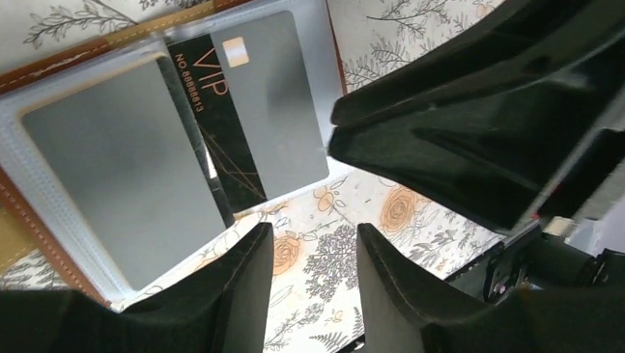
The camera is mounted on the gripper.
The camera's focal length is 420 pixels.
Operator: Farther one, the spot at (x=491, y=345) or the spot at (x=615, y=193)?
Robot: spot at (x=615, y=193)
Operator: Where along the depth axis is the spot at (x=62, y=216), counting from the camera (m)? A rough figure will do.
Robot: 0.15
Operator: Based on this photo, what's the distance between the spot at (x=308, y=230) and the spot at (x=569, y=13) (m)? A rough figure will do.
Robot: 0.17
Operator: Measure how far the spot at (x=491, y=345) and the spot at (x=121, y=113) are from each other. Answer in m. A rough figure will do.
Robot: 0.15
